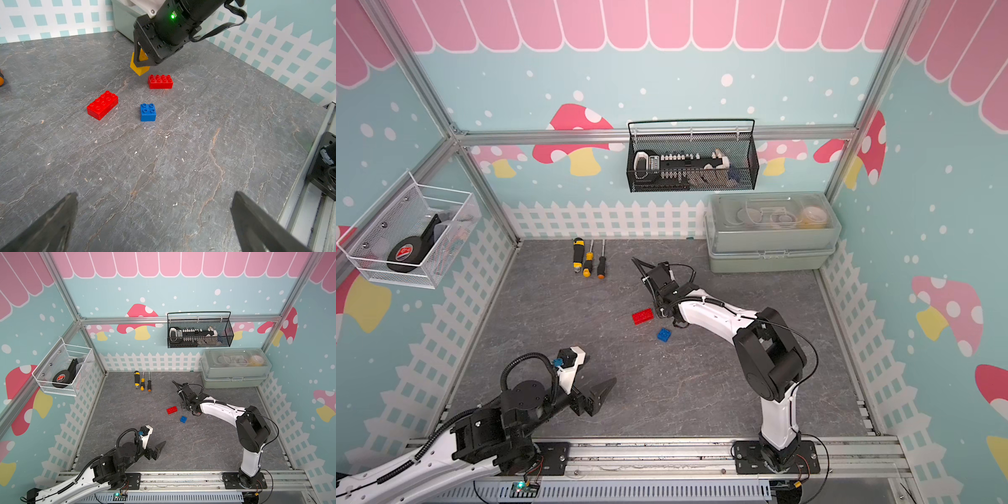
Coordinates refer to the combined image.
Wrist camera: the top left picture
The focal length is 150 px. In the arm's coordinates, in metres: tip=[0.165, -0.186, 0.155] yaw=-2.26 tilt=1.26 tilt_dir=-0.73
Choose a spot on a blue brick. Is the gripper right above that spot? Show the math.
Blue brick: pixel (147, 112)
Spot straight below the gripper: (138, 244)
Offset right in the image ≈ 0.004 m
Offset up in the image ≈ 0.206 m
Image right, in the arm's axes = (cos(yaw), sin(yaw)) = (cos(-2.26), sin(-2.26)) = (-0.636, -0.772)
Image up, in the arm's axes = (-sin(yaw), cos(yaw)) = (0.772, -0.636)
Move = offset right × image right + offset up × image up = 0.004 × (-0.636, -0.772) + 0.206 × (0.772, -0.636) = (0.156, -0.134) m
Goal = tip + move = (0.165, -0.186) + (0.156, -0.134) = (0.321, -0.320) m
Distance to move = √(0.156² + (-0.134)²) = 0.206 m
Lined up (within 0.02 m)? 0.206 ≥ 0.02, so no
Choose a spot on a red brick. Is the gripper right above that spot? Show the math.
Red brick: pixel (160, 82)
Spot straight below the gripper: (138, 244)
Offset right in the image ≈ 0.036 m
Offset up in the image ≈ 0.317 m
Image right, in the arm's axes = (cos(yaw), sin(yaw)) = (cos(-2.26), sin(-2.26)) = (-0.636, -0.772)
Image up, in the arm's axes = (-sin(yaw), cos(yaw)) = (0.772, -0.636)
Move = offset right × image right + offset up × image up = 0.036 × (-0.636, -0.772) + 0.317 × (0.772, -0.636) = (0.222, -0.229) m
Goal = tip + move = (0.165, -0.186) + (0.222, -0.229) = (0.387, -0.415) m
Distance to move = √(0.222² + (-0.229)²) = 0.319 m
Lined up (within 0.02 m)? 0.319 ≥ 0.02, so no
